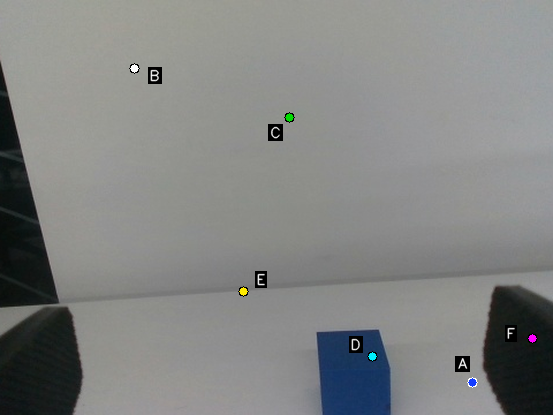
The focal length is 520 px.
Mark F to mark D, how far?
Around 0.286m.
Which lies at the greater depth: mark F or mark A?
It's mark A.
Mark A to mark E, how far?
About 0.259m.
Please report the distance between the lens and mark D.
0.376m.
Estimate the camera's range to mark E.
Looks like 0.588m.
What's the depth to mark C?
About 0.570m from the camera.
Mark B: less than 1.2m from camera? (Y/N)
Y
